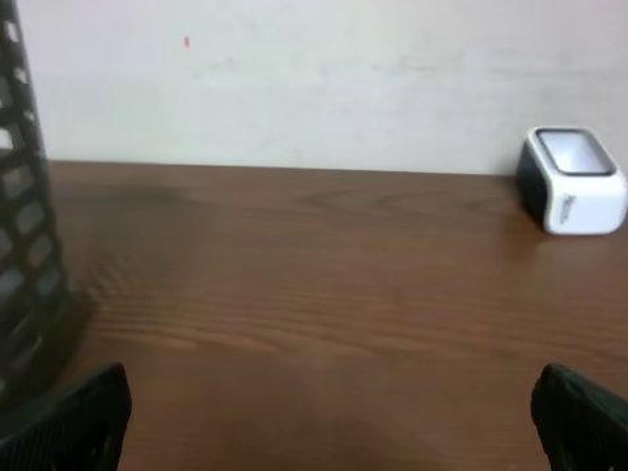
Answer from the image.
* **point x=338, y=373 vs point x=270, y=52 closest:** Point x=338, y=373.
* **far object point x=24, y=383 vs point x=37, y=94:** Point x=37, y=94.
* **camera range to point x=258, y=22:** 52 centimeters.
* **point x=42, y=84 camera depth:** 57 centimeters.
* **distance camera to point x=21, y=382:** 26 centimeters.
